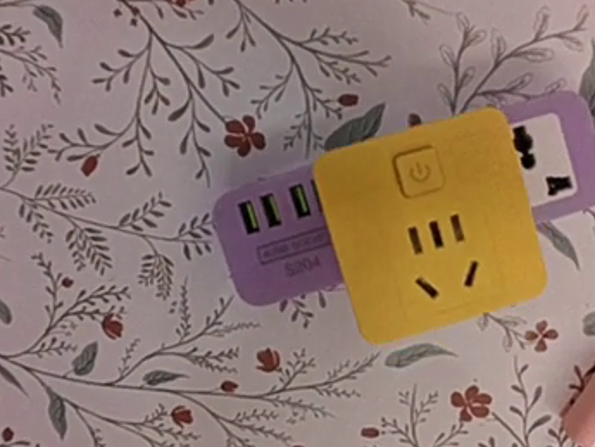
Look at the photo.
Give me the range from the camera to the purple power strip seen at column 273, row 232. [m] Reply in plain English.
It's 0.235 m away.
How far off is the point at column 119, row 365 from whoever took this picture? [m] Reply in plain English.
I'd say 0.287 m.
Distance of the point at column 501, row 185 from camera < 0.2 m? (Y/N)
Y.
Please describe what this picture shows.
The picture shows a yellow square socket block with a power button lying across a purple power strip with USB ports, on a pale floral-patterned surface.
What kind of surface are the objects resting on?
The objects are resting on a pale surface printed with a pattern of flowers, leaves and branches.
